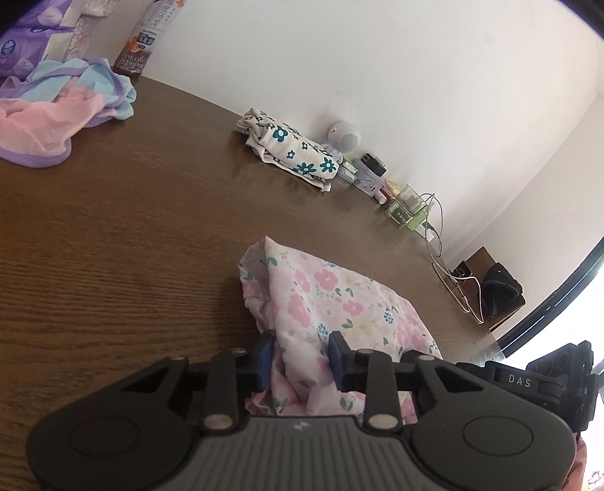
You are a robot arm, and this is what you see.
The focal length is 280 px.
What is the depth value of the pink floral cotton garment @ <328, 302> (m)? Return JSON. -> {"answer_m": 0.17}
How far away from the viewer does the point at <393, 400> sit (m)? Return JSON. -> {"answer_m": 0.07}
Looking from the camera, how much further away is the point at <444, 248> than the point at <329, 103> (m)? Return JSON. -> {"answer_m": 0.81}
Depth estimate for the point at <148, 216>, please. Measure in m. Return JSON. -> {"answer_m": 0.18}
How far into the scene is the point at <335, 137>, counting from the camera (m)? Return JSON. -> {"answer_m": 0.63}
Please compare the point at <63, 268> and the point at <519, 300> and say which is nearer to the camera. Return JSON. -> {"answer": "point at <63, 268>"}
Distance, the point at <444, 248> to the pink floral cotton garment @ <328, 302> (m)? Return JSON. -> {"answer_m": 1.47}
